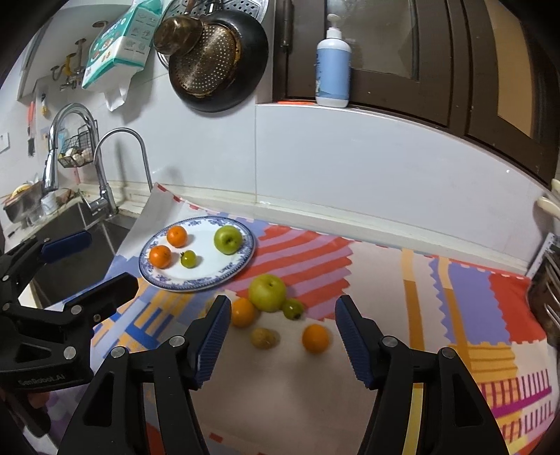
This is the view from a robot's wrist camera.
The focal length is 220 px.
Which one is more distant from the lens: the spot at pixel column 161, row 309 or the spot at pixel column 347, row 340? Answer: the spot at pixel column 161, row 309
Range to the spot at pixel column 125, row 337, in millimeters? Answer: 214 millimetres
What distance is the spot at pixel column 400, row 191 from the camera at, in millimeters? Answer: 340 millimetres
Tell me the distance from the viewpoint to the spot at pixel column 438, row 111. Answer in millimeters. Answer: 281 millimetres
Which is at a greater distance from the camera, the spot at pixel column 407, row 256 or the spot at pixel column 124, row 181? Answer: the spot at pixel column 124, row 181
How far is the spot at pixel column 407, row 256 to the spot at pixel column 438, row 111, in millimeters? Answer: 299 millimetres
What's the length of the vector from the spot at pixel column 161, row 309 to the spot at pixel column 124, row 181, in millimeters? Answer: 566 millimetres
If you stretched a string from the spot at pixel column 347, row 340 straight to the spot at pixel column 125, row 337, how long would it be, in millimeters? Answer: 287 millimetres
